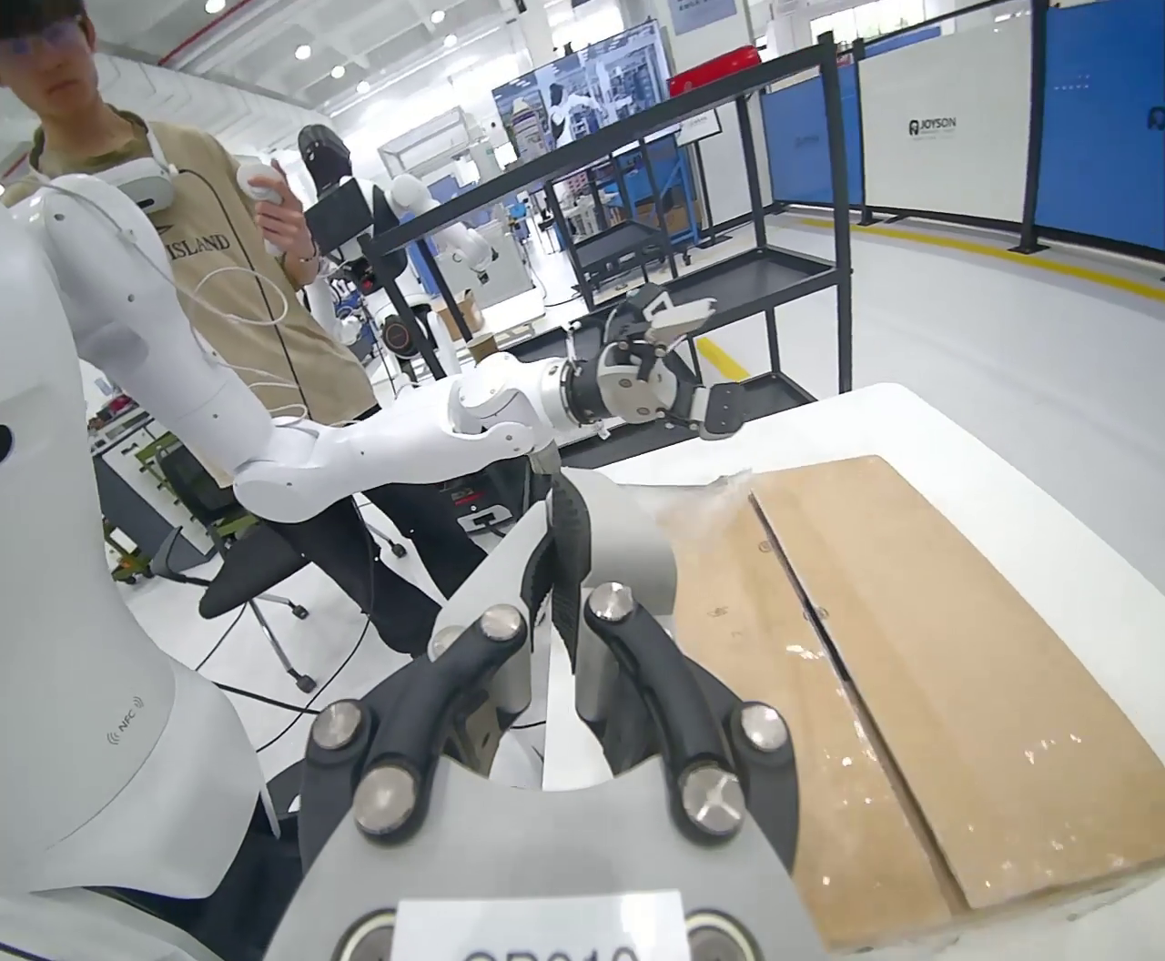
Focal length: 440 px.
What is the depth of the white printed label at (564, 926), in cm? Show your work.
Physical size ≈ 3.5 cm
Edges: (395, 926), (684, 926)
Size in pixels = 684 - 395 = 289 px
Depth = focal length · physical size / size in pixels = 440 · 3.5 / 289 = 5.3 cm
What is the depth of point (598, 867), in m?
0.055
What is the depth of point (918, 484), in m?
0.537
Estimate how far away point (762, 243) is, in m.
0.973
